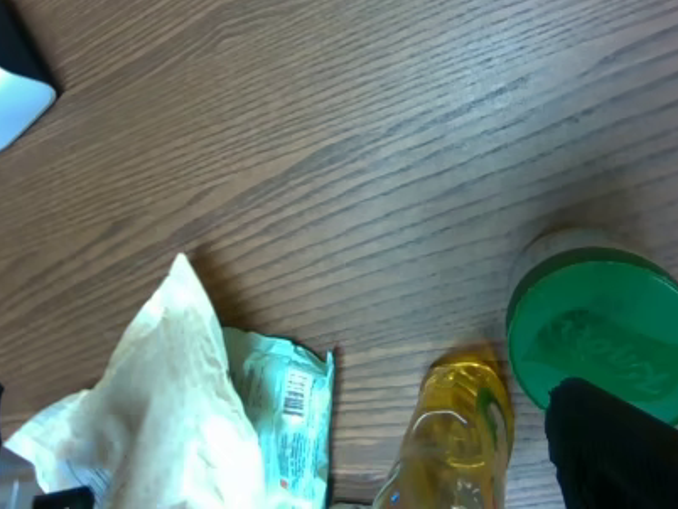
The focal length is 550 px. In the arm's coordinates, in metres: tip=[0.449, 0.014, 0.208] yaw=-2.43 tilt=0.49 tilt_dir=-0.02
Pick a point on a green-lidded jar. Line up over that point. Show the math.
Green-lidded jar: pixel (604, 321)
Going straight down, the gripper lands at: (437, 229)
Offset right in the image ≈ 0.068 m
Offset up in the image ≈ -0.018 m
Image right, in the arm's axes = (cos(yaw), sin(yaw)) = (cos(-2.43), sin(-2.43)) = (-0.757, -0.653)
Image up, in the arm's axes = (-sin(yaw), cos(yaw)) = (0.653, -0.757)
Move = offset right × image right + offset up × image up = 0.068 × (-0.757, -0.653) + (-0.018) × (0.653, -0.757) = (-0.063, -0.031) m
Target = tip + move = (0.449, 0.014) + (-0.063, -0.031) = (0.386, -0.017) m
Length of the move = √((-0.063)² + (-0.031)²) = 0.070 m
Already lined up (within 0.02 m)? 0.070 ≥ 0.02, so no
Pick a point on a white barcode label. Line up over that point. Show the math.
White barcode label: pixel (297, 381)
Going straight down, the gripper lands at: (437, 229)
Offset right in the image ≈ -0.072 m
Offset up in the image ≈ -0.090 m
Image right, in the arm's axes = (cos(yaw), sin(yaw)) = (cos(-2.43), sin(-2.43)) = (-0.757, -0.653)
Image up, in the arm's axes = (-sin(yaw), cos(yaw)) = (0.653, -0.757)
Move = offset right × image right + offset up × image up = -0.072 × (-0.757, -0.653) + (-0.090) × (0.653, -0.757) = (-0.004, 0.115) m
Target = tip + move = (0.449, 0.014) + (-0.004, 0.115) = (0.445, 0.129) m
Length of the move = √((-0.004)² + 0.115²) = 0.115 m
Already lined up (within 0.02 m)? 0.115 ≥ 0.02, so no
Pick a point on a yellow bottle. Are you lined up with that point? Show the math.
Yellow bottle: pixel (451, 466)
Going straight down, the gripper lands at: (437, 229)
Offset right in the image ≈ 0.019 m
Offset up in the image ≈ -0.081 m
Image right, in the arm's axes = (cos(yaw), sin(yaw)) = (cos(-2.43), sin(-2.43)) = (-0.757, -0.653)
Image up, in the arm's axes = (-sin(yaw), cos(yaw)) = (0.653, -0.757)
Move = offset right × image right + offset up × image up = 0.019 × (-0.757, -0.653) + (-0.081) × (0.653, -0.757) = (-0.067, 0.049) m
Target = tip + move = (0.449, 0.014) + (-0.067, 0.049) = (0.382, 0.063) m
Length of the move = √((-0.067)² + 0.049²) = 0.083 m
Lined up (within 0.02 m)? 0.083 ≥ 0.02, so no
